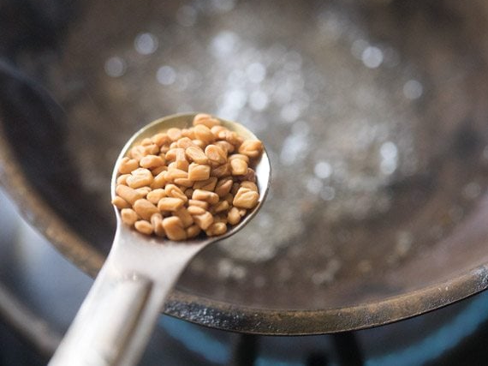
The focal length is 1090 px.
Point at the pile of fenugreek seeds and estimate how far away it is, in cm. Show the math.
Position in the image: (188, 180)
Endpoints: (113, 202), (260, 156)
Apparent span = √((260 − 113)² + (202 − 156)²) = 154 px
Actual span ≈ 2.9 cm
Depth = focal length × actual span ÷ apparent span = 1090 × 2.9 ÷ 154 = 20.5 cm
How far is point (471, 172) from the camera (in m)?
0.26
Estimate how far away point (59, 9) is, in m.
0.26
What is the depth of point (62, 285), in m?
0.24
